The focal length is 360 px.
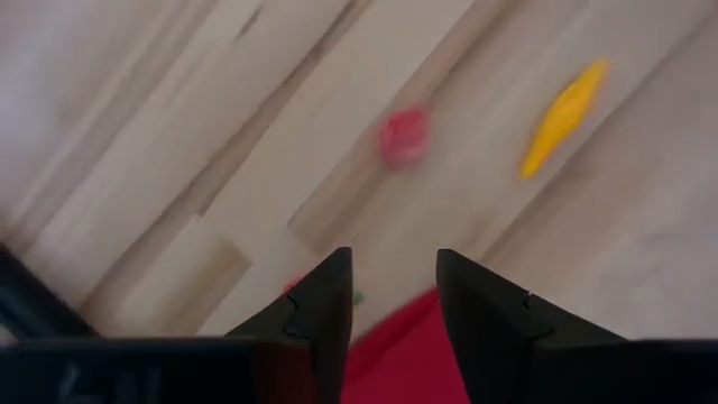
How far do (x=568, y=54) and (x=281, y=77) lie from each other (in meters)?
0.157

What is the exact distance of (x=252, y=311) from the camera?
0.213 m

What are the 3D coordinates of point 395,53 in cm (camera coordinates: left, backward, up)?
(-1.9, -20.0, 8.4)

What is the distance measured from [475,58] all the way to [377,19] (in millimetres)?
58

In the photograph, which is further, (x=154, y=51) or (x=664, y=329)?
(x=154, y=51)

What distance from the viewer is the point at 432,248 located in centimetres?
20.3

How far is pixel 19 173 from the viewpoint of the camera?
224mm

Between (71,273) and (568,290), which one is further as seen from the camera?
(71,273)

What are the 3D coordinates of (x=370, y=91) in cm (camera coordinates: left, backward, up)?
(-0.5, -20.2, 6.4)

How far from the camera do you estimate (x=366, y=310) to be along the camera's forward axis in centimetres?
20.7

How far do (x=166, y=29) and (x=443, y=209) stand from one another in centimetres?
19.2

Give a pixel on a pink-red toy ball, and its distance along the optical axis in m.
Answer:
[403, 135], 0.189 m

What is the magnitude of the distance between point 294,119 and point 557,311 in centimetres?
17.2

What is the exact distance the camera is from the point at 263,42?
0.207 meters

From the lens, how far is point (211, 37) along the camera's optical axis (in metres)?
0.210

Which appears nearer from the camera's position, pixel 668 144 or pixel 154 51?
pixel 668 144

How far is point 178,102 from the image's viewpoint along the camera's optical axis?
21.3 cm

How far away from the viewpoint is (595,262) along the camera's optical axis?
19.5 cm
